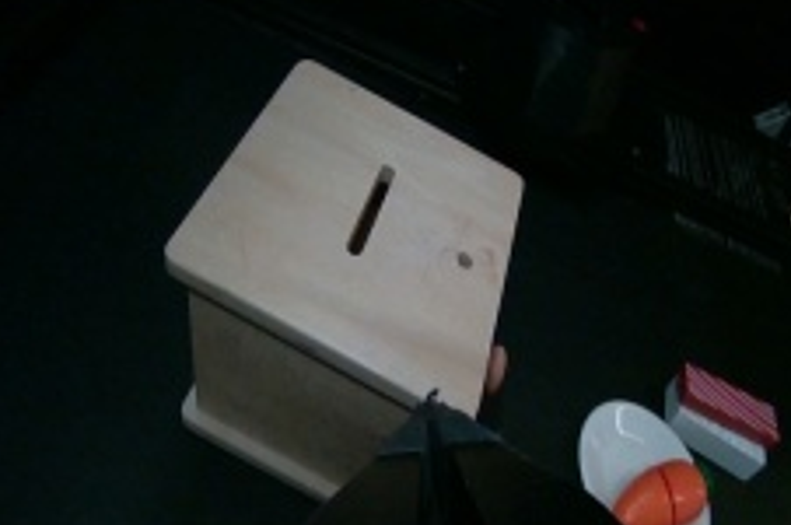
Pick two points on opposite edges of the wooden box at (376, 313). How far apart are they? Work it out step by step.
Real size ≈ 14.5 cm
Edge pixels: (191, 211), (485, 374)
Apparent size = sqrt((485 - 191)^2 + (374 - 211)^2) = 336 px
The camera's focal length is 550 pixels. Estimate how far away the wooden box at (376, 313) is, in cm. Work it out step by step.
Depth = focal length * real size / apparent size = 550 * 14.5 / 336 = 23.7 cm
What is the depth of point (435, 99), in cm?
54.3
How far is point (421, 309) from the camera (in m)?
0.259
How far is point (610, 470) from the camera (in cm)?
38.2
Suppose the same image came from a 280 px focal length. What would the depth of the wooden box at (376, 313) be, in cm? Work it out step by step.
Depth = focal length * real size / apparent size = 280 * 14.5 / 336 = 12.1 cm
